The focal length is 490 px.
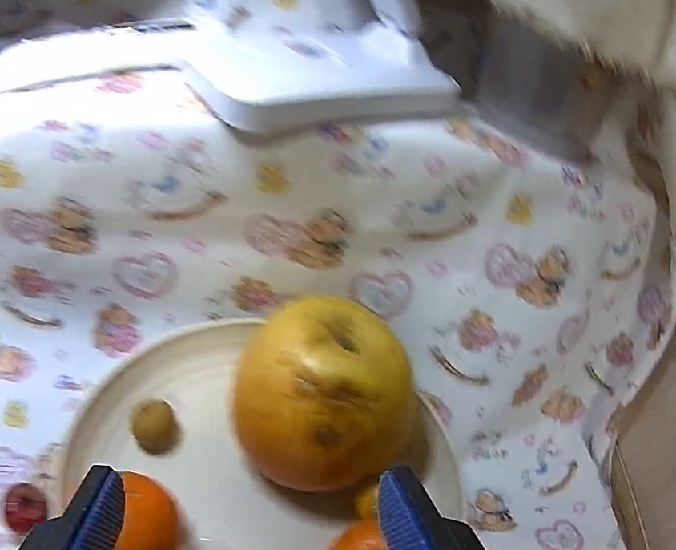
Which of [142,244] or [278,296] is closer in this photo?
[142,244]

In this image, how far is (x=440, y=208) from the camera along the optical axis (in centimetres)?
24.8

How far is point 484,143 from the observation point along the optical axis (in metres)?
0.237

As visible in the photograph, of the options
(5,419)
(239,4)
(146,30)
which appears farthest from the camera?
(239,4)

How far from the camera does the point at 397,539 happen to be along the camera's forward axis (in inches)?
3.81

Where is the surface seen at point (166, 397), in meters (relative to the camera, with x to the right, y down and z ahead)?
(-0.091, 0.065, 0.245)

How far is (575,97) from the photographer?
0.226 m

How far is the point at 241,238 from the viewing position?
0.247 metres

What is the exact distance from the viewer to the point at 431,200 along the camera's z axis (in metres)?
0.244

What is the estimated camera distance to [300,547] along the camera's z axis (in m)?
0.202

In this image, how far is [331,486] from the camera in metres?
0.200

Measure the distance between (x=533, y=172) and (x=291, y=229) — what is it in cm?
13.1

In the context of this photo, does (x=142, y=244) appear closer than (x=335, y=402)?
No

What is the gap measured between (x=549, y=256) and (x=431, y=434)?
0.387 feet

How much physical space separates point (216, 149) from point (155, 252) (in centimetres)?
6.9

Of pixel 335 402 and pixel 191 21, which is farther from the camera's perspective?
pixel 191 21

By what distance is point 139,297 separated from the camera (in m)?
0.262

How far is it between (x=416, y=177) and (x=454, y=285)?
0.230 feet

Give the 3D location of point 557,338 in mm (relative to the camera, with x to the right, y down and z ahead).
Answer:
(135, 34, 278)

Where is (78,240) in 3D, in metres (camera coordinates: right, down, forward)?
(-0.135, -0.022, 0.233)

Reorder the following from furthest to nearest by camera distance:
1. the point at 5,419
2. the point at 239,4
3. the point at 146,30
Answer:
1. the point at 239,4
2. the point at 146,30
3. the point at 5,419

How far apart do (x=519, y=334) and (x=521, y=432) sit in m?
0.083

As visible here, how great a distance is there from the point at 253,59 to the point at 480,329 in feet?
0.616
